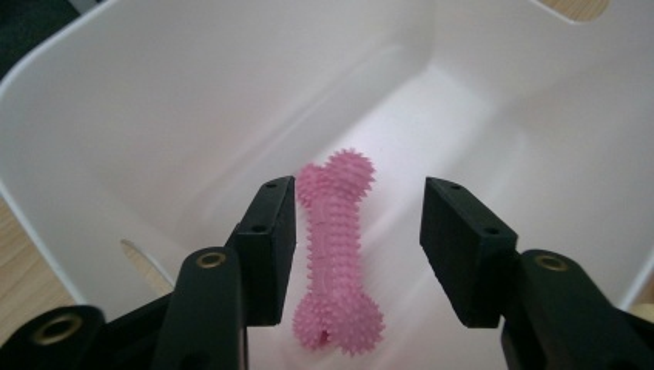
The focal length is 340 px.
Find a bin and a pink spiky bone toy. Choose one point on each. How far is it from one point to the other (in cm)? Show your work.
Bin: at (155, 116), depth ≈ 16.4 cm
Pink spiky bone toy: at (337, 258), depth ≈ 20.2 cm
Offset across the image ≈ 12.0 cm
Depth offset = 20.2 - 16.4 = 3.8 cm
Distance = √(offset across the image² + depth offset²) = √(12.0² + 3.8²) = 12.6 cm
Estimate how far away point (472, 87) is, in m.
0.267
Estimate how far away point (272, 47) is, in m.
0.197
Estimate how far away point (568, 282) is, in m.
0.062
